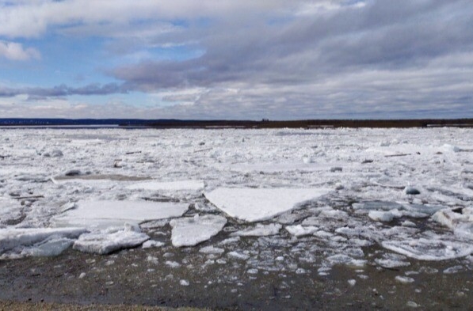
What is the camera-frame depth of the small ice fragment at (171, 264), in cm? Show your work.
Opposite edges: (164, 263), (180, 265)
Real size across the line of sight ≈ 11.6 cm
Apparent size = sqrt((180 - 164)^2 + (265 - 263)^2) = 16 px
Focal length ≈ 430 px
Depth = focal length * real size / apparent size = 430 * 11.6 / 16 = 311.8 cm
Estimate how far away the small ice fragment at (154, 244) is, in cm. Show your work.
Opposite edges: (141, 246), (164, 243)
Real size across the line of sight ≈ 20.2 cm
Apparent size = sqrt((164 - 141)^2 + (246 - 243)^2) = 23 px
Depth = focal length * real size / apparent size = 430 * 20.2 / 23 = 377.7 cm
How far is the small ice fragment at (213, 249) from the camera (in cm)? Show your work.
Opposite edges: (199, 249), (224, 250)
Real size across the line of sight ≈ 20.3 cm
Apparent size = sqrt((224 - 199)^2 + (250 - 249)^2) = 25 px
Depth = focal length * real size / apparent size = 430 * 20.3 / 25 = 349.2 cm
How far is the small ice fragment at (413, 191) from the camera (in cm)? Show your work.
Opposite edges: (404, 190), (420, 191)
Real size across the line of sight ≈ 21.2 cm
Apparent size = sqrt((420 - 404)^2 + (191 - 190)^2) = 16 px
Depth = focal length * real size / apparent size = 430 * 21.2 / 16 = 569.8 cm
